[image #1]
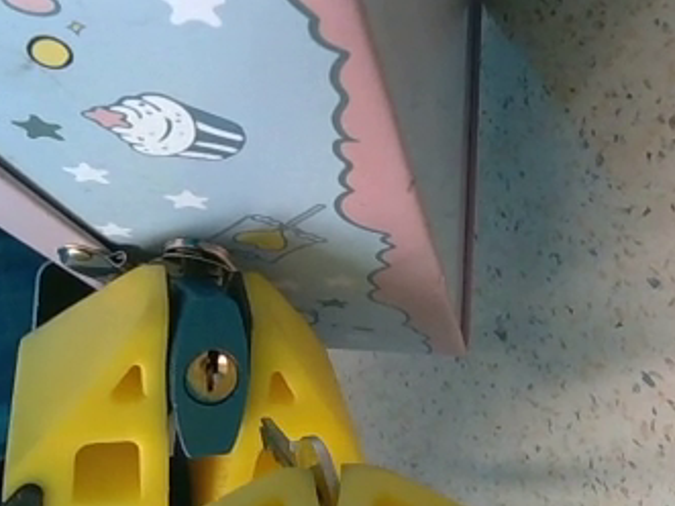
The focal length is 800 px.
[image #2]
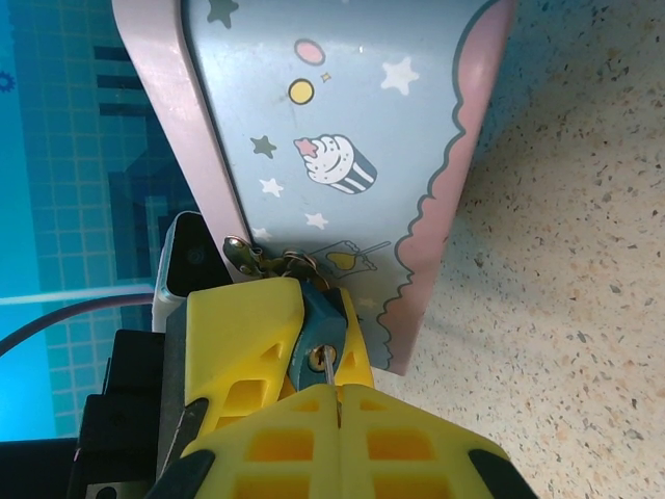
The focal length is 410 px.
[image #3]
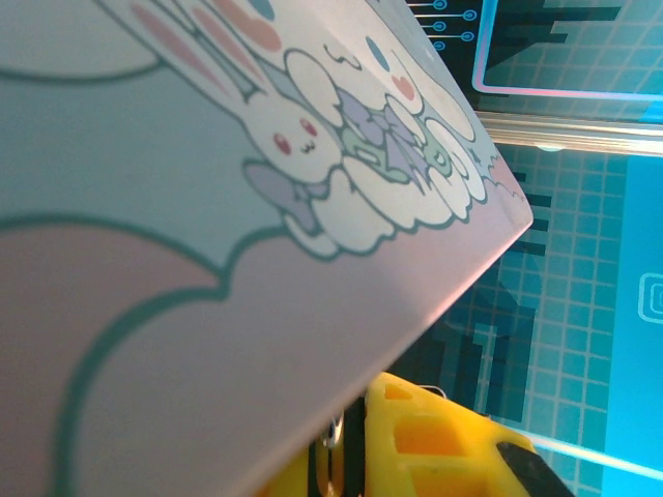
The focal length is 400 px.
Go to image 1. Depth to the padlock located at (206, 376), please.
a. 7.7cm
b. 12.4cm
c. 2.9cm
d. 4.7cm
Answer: b. 12.4cm
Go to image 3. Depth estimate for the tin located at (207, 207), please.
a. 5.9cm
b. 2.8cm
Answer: a. 5.9cm
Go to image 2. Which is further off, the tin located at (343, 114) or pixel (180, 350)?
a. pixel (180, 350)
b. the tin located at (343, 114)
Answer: a. pixel (180, 350)
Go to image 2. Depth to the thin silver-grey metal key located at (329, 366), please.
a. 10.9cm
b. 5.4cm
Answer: a. 10.9cm
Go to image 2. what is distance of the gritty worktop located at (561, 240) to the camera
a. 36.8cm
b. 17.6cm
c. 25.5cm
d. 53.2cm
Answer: b. 17.6cm
